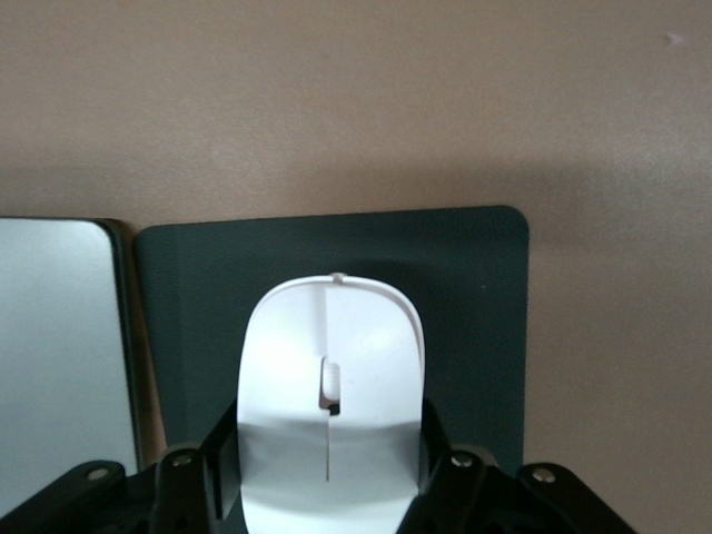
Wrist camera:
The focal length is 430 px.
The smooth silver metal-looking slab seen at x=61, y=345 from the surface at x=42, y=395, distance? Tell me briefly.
About 26 mm.

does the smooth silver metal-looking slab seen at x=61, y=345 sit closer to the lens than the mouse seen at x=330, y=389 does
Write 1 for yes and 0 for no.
0

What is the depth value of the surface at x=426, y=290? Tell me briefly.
178 mm or so.

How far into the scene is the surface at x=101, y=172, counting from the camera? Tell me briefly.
Looks like 173 mm.

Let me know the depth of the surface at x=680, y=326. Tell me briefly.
About 179 mm.

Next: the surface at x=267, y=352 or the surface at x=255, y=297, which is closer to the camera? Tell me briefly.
The surface at x=267, y=352 is closer to the camera.

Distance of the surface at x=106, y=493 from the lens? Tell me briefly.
It's about 100 mm away.

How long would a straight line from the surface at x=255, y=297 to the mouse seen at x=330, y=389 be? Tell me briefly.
Close to 67 mm.

